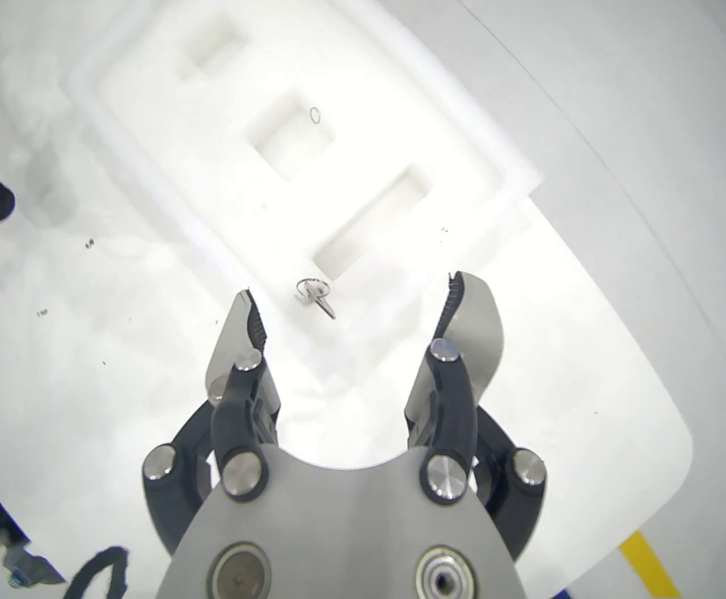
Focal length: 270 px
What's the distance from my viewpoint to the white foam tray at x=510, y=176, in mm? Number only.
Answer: 177
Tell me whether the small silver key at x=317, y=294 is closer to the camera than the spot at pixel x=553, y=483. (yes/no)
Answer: yes
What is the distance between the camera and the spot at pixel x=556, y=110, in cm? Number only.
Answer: 76
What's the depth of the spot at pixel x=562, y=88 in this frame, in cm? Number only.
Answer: 76
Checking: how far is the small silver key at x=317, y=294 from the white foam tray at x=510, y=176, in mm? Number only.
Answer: 156
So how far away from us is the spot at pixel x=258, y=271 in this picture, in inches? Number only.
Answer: 7
